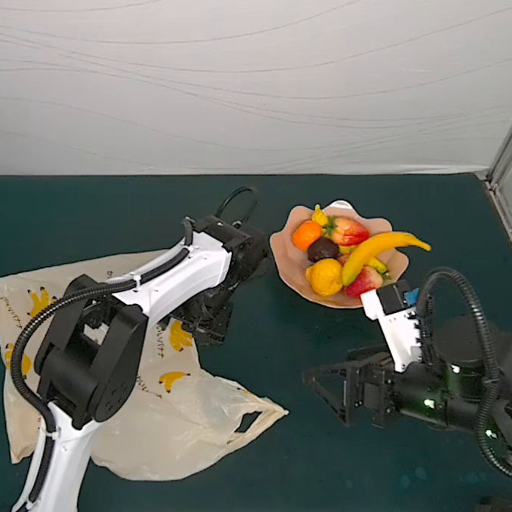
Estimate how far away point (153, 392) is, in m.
0.86
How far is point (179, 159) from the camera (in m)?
1.24
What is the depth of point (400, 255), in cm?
104.0
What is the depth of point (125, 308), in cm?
56.4
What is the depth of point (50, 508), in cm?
61.6
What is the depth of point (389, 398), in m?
0.58
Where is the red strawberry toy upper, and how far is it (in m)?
(347, 231), 1.041 m
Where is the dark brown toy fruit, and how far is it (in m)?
(324, 248), 1.055 m
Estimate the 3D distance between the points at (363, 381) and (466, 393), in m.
0.11
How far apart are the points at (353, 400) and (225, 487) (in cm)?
35.9
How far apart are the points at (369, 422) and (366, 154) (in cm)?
78.3
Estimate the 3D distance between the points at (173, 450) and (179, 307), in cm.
32.7
